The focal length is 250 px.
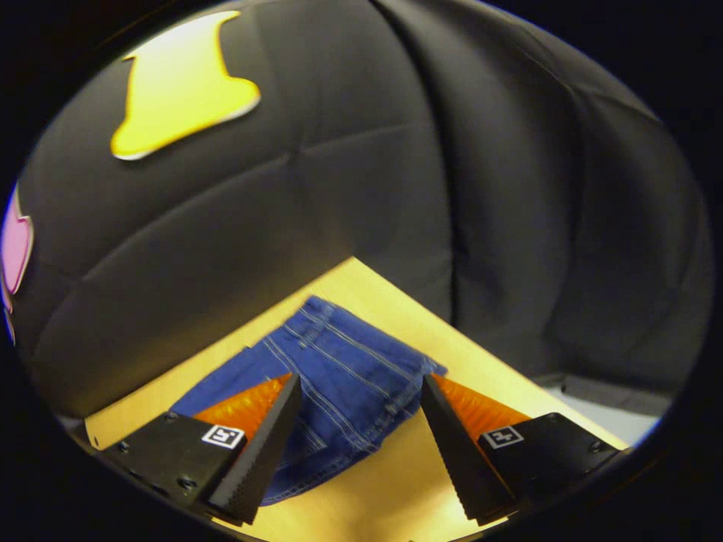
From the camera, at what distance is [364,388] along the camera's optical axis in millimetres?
194

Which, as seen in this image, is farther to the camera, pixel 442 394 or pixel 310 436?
pixel 310 436

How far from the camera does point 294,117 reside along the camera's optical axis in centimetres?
21.9

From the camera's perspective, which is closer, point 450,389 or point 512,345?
point 450,389

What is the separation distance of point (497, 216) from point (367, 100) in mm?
320

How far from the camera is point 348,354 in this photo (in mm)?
220

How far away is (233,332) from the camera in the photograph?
0.337 meters

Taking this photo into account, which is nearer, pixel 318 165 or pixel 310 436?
pixel 310 436

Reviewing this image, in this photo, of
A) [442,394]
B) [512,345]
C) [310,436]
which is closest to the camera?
[442,394]

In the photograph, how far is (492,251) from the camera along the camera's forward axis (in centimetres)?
43.7

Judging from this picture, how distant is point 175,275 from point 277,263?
141mm

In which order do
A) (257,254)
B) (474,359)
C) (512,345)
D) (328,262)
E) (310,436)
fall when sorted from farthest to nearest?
(512,345) > (328,262) > (257,254) > (474,359) > (310,436)

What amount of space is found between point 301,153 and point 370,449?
14.09 inches

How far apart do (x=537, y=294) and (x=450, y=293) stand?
0.218 meters

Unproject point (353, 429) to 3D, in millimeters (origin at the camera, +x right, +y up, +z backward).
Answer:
(-6, -154, -165)

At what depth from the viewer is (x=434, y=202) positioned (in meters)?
0.430

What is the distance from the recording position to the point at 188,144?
0.529 ft

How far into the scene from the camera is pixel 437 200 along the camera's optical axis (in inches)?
16.94

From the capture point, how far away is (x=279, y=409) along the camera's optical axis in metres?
0.096

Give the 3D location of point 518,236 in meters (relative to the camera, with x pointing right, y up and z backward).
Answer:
(0.303, 0.077, -0.391)

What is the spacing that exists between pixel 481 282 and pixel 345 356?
15.84 inches

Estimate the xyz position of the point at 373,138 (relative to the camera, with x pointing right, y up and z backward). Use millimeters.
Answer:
(19, 218, -299)

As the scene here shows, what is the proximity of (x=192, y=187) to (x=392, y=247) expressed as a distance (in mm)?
348
